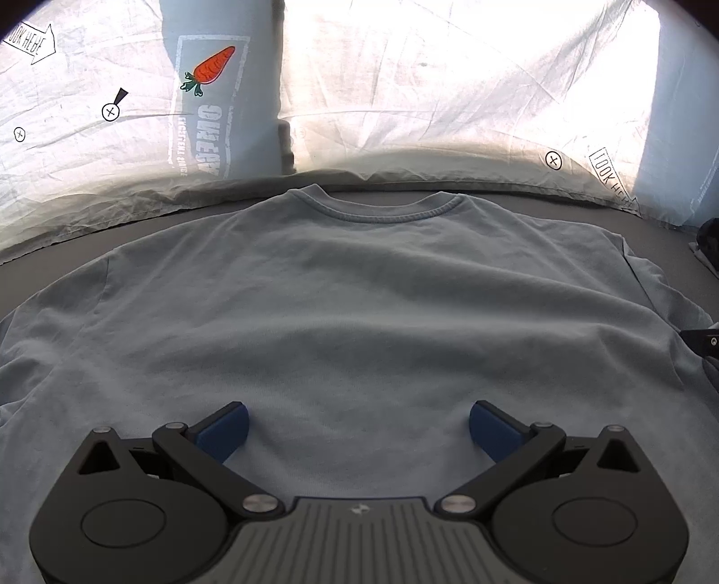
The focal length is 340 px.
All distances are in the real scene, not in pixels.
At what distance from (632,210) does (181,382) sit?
23.87 inches

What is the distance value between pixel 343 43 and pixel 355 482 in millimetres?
366

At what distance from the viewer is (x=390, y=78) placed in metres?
0.28

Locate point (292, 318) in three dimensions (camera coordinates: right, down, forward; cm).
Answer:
(-3.8, -0.5, 19.4)

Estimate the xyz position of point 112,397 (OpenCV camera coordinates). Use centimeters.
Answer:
(-14.0, 4.0, 15.2)

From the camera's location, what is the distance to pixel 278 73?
0.860 ft

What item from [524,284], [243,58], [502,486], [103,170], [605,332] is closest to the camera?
[502,486]

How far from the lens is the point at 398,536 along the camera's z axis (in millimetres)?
52

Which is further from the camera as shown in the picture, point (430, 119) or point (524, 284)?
point (430, 119)

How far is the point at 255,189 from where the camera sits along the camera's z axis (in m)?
0.34

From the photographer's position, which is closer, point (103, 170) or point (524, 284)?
point (524, 284)

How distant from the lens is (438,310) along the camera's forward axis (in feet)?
0.66

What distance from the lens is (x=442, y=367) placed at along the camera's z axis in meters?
0.17

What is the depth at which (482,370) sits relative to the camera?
0.548 feet

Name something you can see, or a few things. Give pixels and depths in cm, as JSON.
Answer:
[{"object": "white printed sheet", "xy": [427, 90], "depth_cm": 29.1}]

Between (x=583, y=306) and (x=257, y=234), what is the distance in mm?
259

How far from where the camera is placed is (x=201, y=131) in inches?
11.80

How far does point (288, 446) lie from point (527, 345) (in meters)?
0.14
